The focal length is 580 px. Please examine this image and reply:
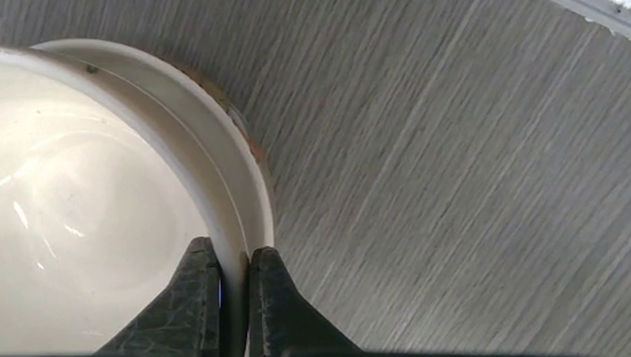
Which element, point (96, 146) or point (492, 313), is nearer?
point (96, 146)

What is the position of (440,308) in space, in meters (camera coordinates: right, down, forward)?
(0.049, 0.052, 0.236)

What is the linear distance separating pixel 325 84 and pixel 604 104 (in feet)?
0.31

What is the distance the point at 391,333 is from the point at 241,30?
0.14 metres

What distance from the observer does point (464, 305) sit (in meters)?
0.23

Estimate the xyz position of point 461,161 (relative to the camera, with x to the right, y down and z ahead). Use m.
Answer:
(0.053, -0.006, 0.219)

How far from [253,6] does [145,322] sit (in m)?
0.15

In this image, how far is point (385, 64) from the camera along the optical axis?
0.698 ft

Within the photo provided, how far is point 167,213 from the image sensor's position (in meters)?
0.17

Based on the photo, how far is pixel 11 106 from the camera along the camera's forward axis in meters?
0.15

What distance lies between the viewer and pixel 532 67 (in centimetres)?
20.7

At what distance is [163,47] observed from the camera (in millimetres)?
222

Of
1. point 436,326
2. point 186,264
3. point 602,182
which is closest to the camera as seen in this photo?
point 186,264

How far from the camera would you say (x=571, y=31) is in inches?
7.96

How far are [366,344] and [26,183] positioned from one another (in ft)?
0.49

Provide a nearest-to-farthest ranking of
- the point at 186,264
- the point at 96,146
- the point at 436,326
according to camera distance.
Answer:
the point at 186,264, the point at 96,146, the point at 436,326

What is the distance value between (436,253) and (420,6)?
0.09 metres

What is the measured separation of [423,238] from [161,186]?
10.8 cm

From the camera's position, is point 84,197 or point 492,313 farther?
point 492,313

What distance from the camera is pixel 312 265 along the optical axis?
238 mm

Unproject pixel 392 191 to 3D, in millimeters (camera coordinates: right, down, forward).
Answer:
(29, 5, 225)

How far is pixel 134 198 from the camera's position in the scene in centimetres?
17.0

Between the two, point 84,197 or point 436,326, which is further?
point 436,326
